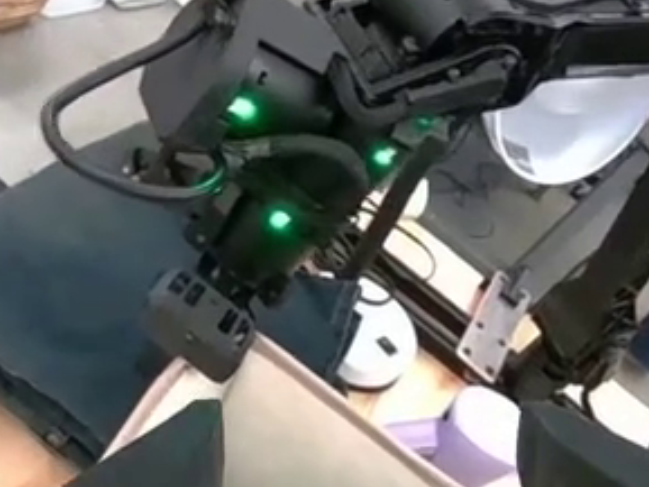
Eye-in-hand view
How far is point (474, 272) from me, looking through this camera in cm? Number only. 90.1
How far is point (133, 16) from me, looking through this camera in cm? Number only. 260.2
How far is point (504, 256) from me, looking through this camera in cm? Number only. 249.1
